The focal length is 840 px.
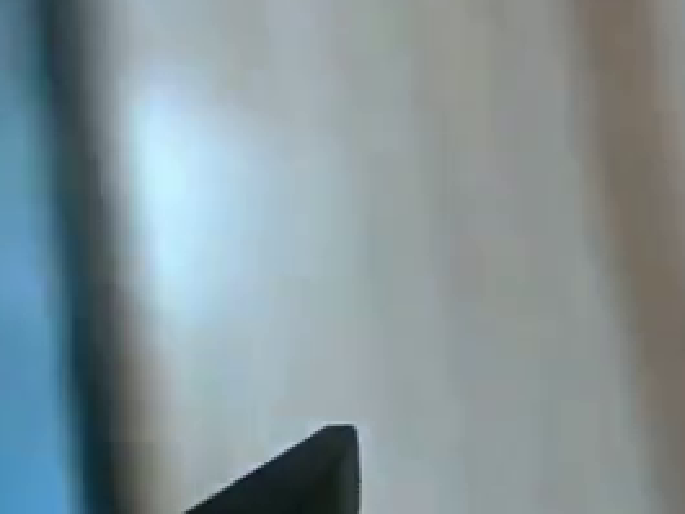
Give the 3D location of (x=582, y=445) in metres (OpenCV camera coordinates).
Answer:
(0.097, 0.076, 0.322)

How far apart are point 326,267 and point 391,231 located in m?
0.04

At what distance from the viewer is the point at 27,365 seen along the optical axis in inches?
21.57

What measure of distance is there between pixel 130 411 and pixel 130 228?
10.3 centimetres

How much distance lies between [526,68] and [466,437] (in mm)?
158

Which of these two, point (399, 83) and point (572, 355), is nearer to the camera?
point (572, 355)

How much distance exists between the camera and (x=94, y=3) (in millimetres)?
513

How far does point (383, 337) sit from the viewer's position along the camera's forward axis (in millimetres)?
384

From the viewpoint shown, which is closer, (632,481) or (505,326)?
(632,481)

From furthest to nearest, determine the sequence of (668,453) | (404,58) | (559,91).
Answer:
1. (404,58)
2. (559,91)
3. (668,453)

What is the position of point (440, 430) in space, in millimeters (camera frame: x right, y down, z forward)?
(44, 77, 364)

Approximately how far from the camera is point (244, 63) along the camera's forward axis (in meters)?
0.44

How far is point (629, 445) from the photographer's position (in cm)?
31.0

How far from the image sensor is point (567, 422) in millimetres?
327

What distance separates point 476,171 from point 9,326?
13.41 inches

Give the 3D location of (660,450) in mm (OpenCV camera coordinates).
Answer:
(122, 74, 302)

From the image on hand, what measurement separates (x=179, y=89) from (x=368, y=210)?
0.14 meters

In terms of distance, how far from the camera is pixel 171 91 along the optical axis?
18.60 inches

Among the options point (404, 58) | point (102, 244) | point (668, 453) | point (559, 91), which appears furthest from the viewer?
point (102, 244)

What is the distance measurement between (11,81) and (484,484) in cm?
39.1

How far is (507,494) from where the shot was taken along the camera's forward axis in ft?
1.12

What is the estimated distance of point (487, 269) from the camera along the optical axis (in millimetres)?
353

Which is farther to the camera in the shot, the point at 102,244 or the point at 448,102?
the point at 102,244
